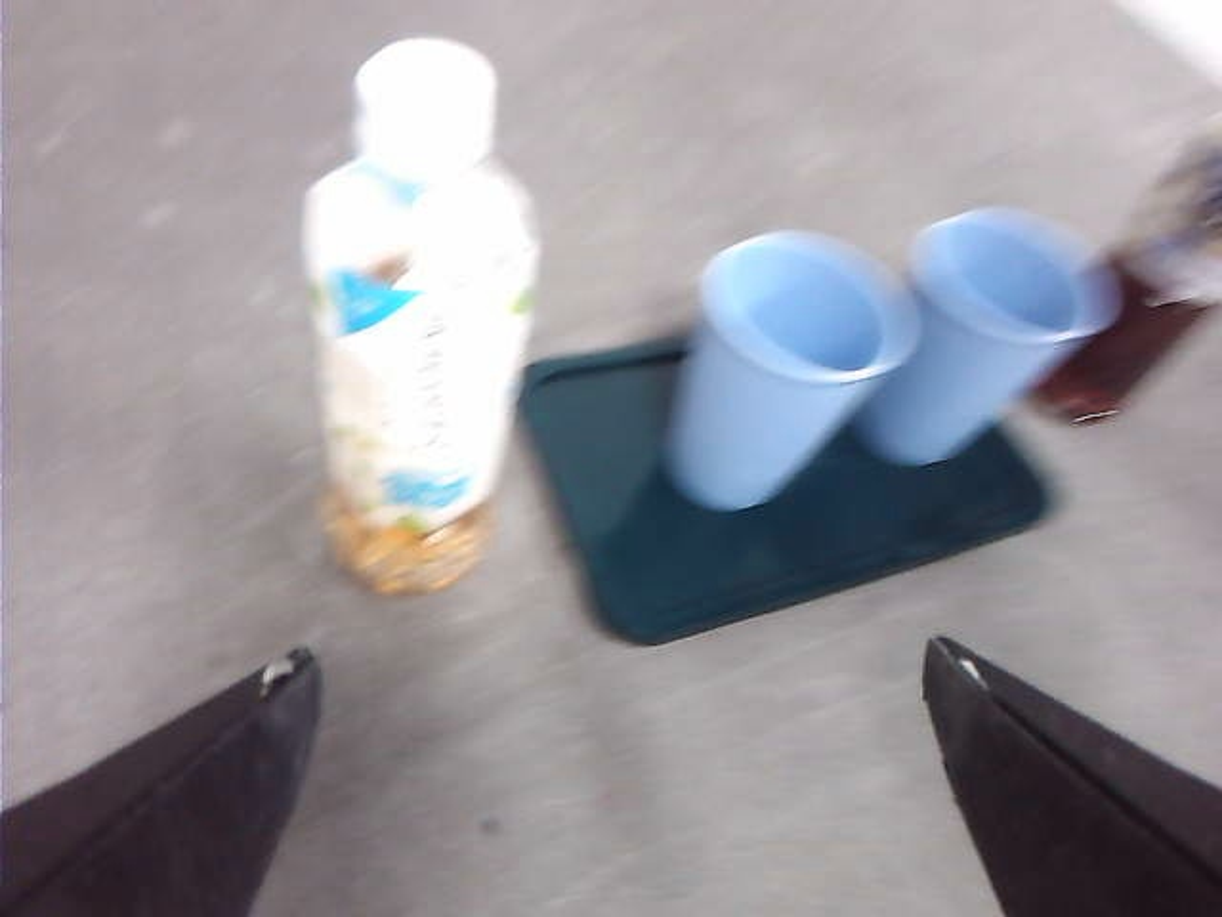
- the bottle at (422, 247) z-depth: 9.0 in
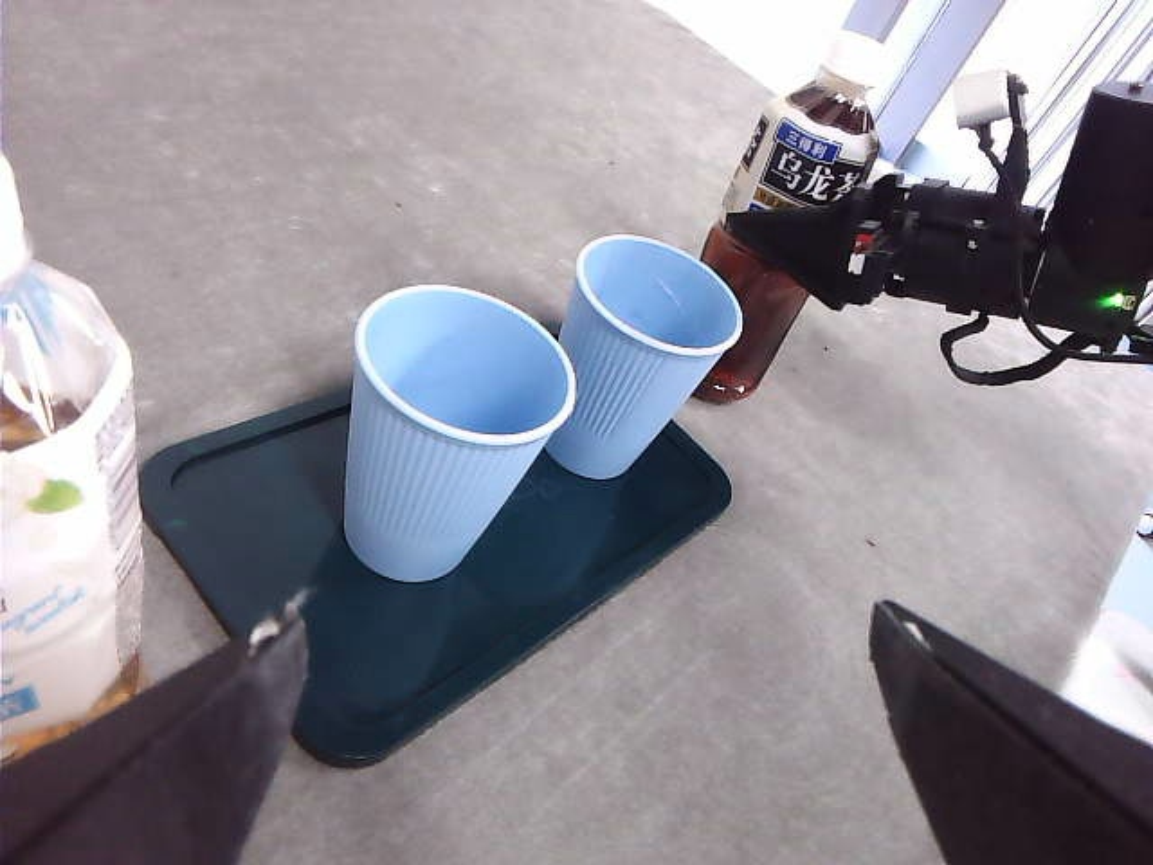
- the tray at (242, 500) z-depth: 14.3 in
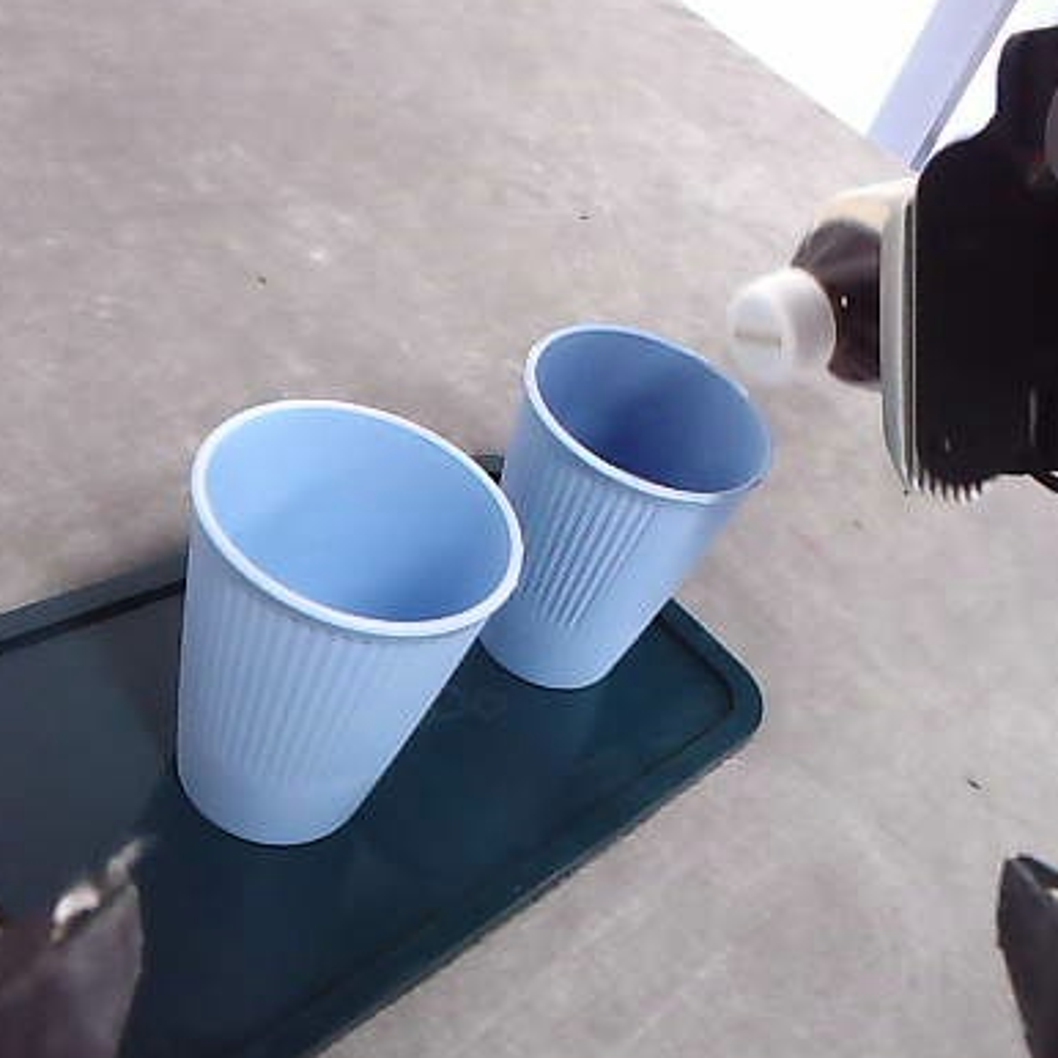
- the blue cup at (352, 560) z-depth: 14.7 in
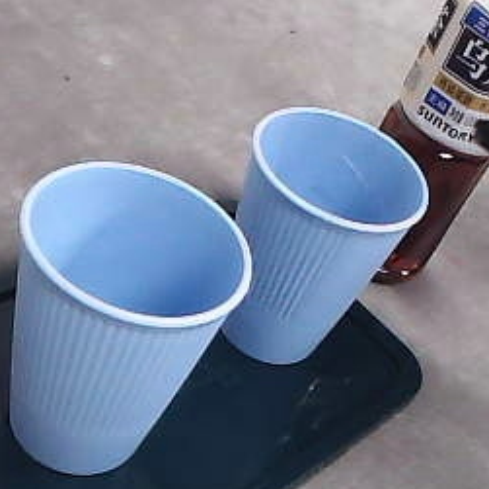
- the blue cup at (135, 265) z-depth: 14.8 in
